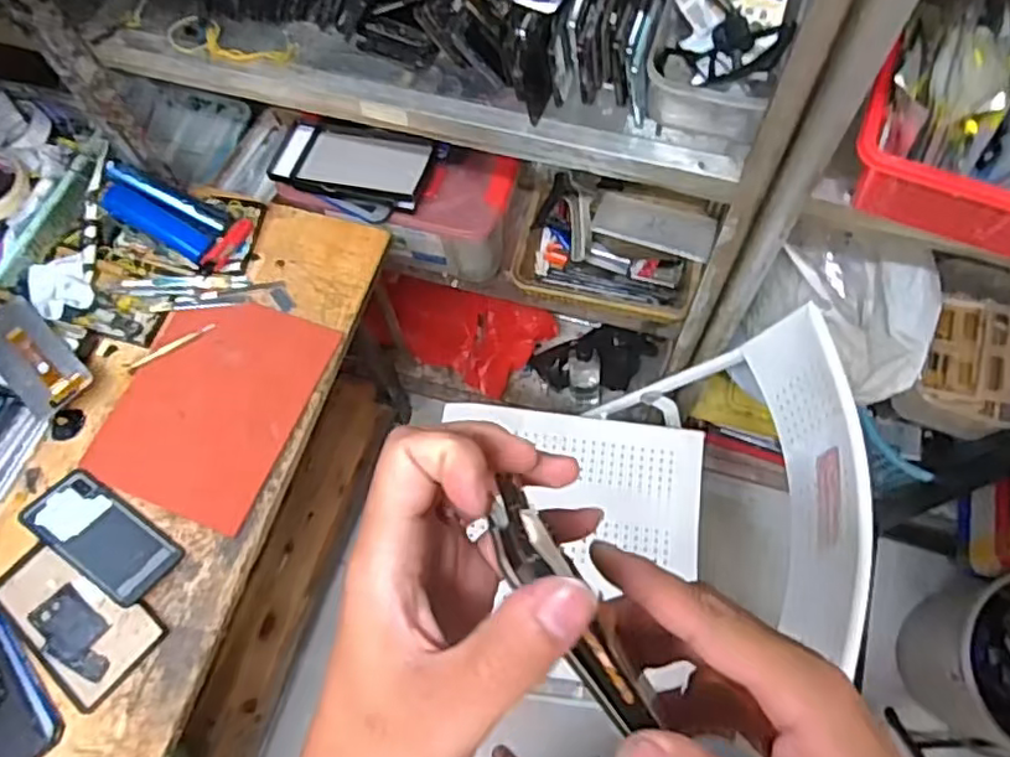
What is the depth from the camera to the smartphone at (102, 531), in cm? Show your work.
Edge pixels: (46, 491), (159, 582)
Actual size parallel to the image plane ≈ 15.4 cm
Size in pixels = √((159 − 46)² + (582 − 491)²) = 145 px
Focal length ≈ 730 px
Distance = focal length × actual size / size in pixels = 730 × 15.4 / 145 = 77.5 cm
